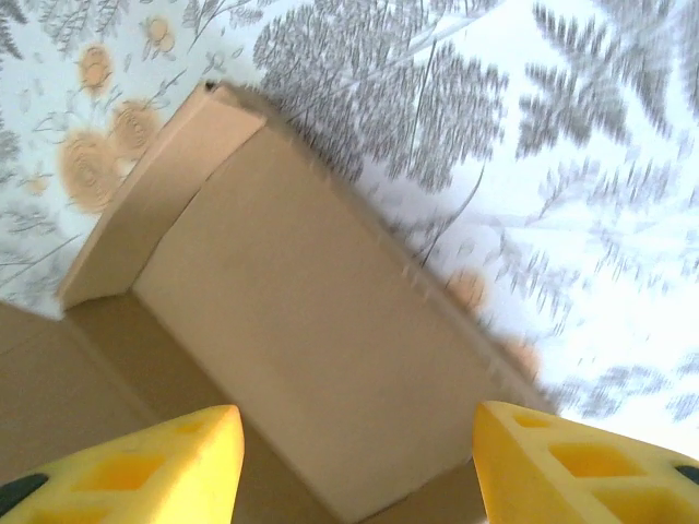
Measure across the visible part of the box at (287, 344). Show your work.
Real size ≈ 20.8 cm
Edge pixels: (127, 180), (423, 484)
Size in pixels = √((423 - 127)² + (484 - 180)²) = 424 px
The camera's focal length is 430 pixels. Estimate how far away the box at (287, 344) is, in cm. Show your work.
Depth = focal length · real size / size in pixels = 430 · 20.8 / 424 = 21.1 cm
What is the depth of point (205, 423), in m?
0.081
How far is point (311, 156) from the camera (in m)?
0.198
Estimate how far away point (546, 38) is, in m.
0.161
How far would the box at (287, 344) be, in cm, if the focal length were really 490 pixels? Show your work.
Depth = focal length · real size / size in pixels = 490 · 20.8 / 424 = 24.0 cm
